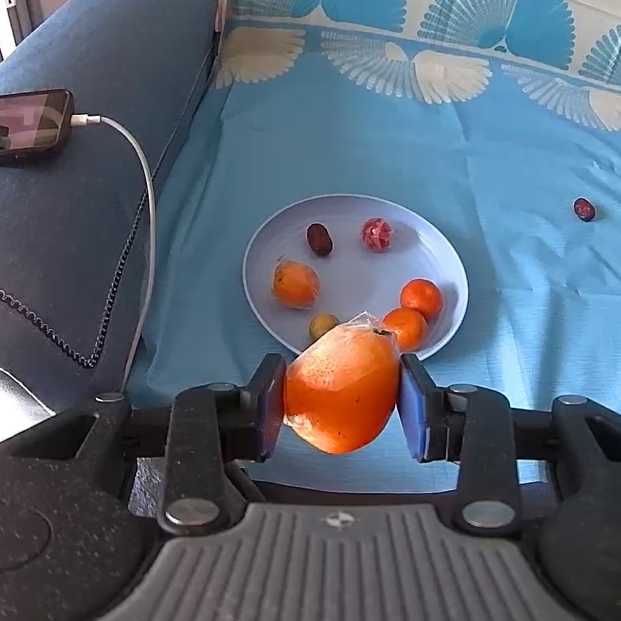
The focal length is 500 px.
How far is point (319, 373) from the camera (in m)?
0.132
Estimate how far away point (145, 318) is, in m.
0.375
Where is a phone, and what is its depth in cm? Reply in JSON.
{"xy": [7, 128], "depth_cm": 30.2}
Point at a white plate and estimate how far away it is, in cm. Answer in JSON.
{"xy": [360, 281], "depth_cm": 45.9}
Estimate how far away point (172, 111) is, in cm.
52.4
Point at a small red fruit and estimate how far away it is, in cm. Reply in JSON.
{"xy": [375, 233], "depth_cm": 47.4}
